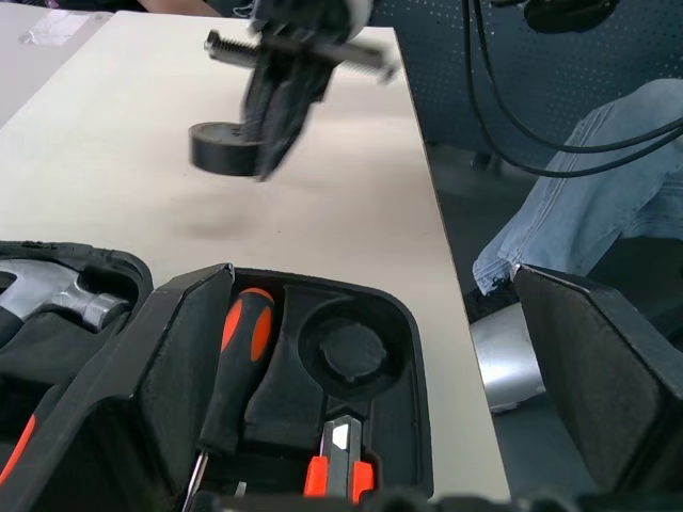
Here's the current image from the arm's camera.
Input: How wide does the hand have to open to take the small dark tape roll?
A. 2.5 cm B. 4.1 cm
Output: B.
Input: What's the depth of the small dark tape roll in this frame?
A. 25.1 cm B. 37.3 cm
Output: A.
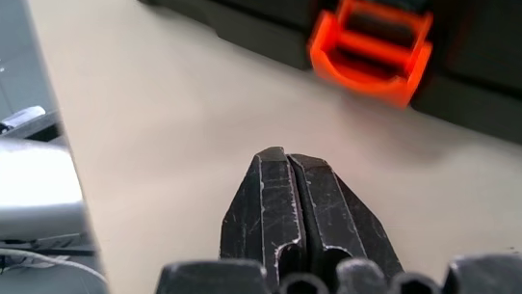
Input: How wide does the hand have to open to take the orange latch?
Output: 2.9 cm.
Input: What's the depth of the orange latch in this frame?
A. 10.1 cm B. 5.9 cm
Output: A.
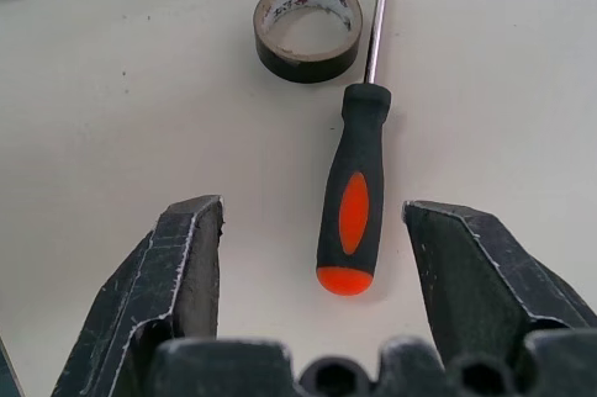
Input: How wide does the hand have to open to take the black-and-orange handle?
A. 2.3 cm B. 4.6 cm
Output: A.
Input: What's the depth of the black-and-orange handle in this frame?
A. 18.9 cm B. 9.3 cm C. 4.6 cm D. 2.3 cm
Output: A.
